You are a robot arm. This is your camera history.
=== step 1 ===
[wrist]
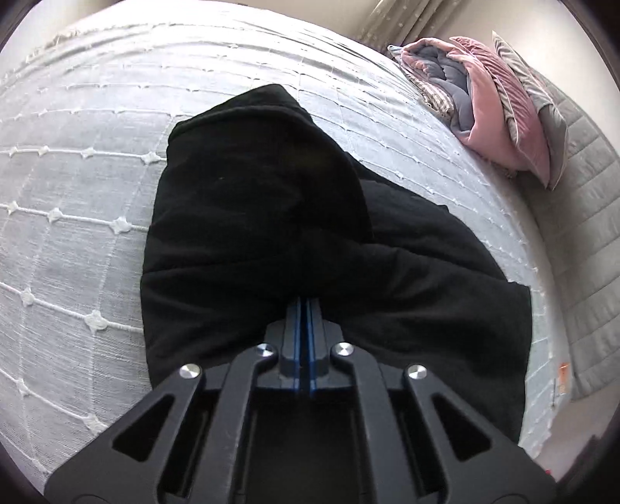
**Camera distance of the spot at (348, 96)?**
37.1 centimetres.

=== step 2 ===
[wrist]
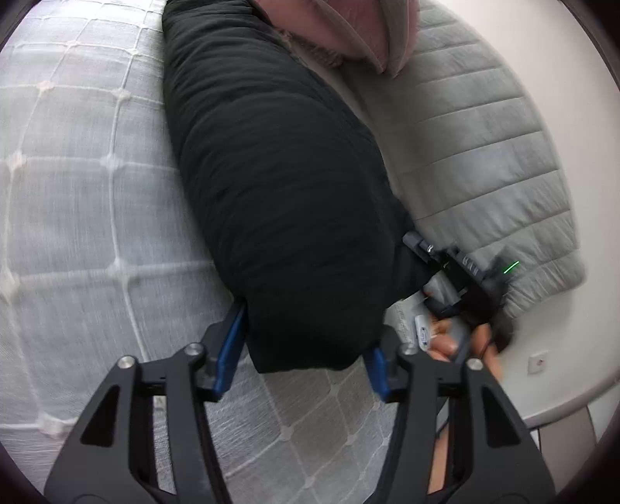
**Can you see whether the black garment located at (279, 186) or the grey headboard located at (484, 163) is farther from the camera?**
The grey headboard is deeper.

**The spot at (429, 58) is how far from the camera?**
Maybe 60.4 centimetres.

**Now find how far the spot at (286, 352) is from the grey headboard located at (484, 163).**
About 80.2 centimetres apart.

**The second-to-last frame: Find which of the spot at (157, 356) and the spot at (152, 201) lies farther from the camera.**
The spot at (152, 201) sits farther back.

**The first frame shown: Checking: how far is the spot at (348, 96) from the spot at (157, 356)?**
Somewhere around 45.6 centimetres.

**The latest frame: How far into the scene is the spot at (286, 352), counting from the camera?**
Depth: 10.2 centimetres.

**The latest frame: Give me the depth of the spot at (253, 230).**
It's about 9.4 centimetres away.

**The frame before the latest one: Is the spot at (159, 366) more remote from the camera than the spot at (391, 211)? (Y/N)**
N

